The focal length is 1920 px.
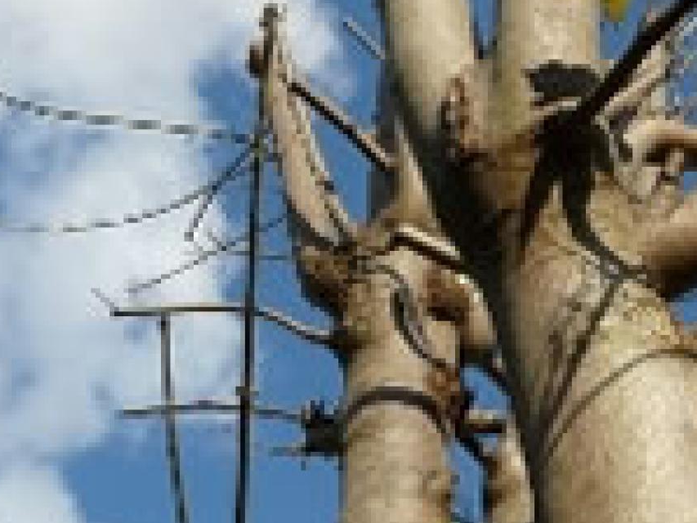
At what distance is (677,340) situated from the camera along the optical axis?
153 centimetres

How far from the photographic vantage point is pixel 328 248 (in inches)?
124

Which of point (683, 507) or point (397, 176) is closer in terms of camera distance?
point (683, 507)

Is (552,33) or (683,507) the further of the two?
(552,33)

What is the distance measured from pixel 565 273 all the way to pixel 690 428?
0.56ft

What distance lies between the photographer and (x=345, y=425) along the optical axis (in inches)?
115

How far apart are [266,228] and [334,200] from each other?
13 centimetres

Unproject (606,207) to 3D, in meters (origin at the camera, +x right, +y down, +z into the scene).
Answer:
(0.22, -0.05, 1.59)

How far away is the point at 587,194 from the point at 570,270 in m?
0.08

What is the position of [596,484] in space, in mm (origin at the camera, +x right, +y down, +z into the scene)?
(180, 161, 1392)

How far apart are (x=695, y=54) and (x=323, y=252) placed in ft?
2.23

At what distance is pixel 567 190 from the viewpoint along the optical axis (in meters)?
1.58

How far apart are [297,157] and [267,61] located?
5.17ft

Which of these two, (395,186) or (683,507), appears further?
(395,186)

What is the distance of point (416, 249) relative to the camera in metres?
2.05

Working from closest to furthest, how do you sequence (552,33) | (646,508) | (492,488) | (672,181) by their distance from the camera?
(646,508) → (552,33) → (672,181) → (492,488)

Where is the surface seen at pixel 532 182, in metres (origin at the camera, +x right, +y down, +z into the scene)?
(0.15, -0.06, 1.57)

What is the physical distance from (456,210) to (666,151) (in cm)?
107

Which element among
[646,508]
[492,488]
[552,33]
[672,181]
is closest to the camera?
[646,508]

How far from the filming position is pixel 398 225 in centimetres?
290

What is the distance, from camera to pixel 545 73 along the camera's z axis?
160cm

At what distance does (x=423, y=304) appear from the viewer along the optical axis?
307cm

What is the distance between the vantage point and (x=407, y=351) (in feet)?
9.67
